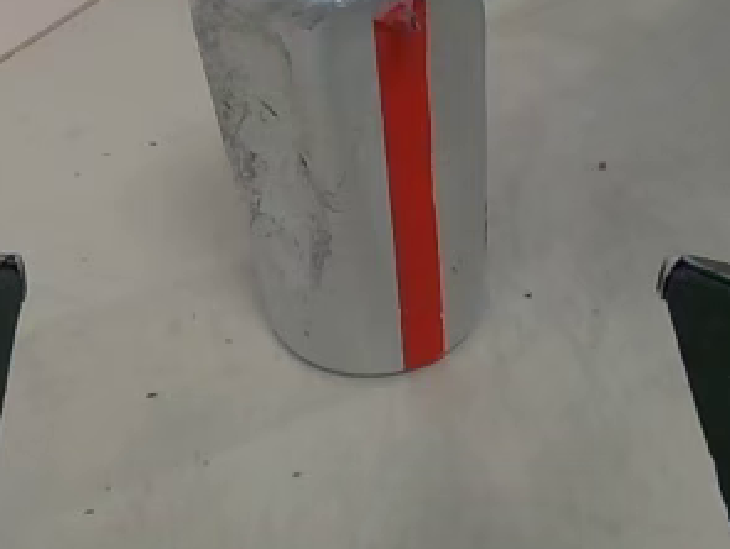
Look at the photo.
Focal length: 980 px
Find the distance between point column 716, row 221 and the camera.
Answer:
Approximately 22.0 centimetres.
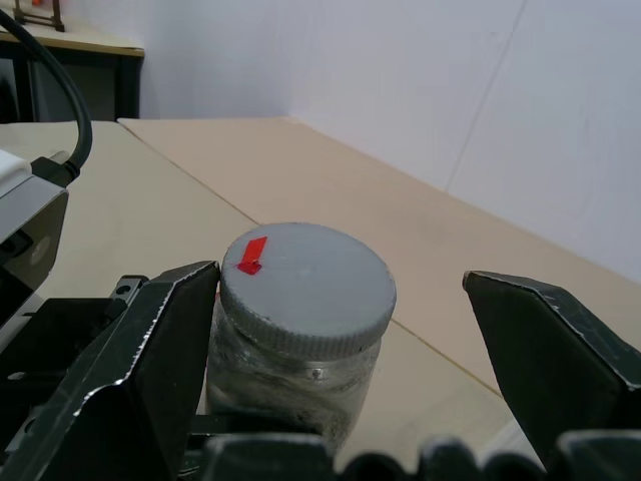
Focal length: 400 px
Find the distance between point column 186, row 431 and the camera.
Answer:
Approximately 7.4 centimetres.
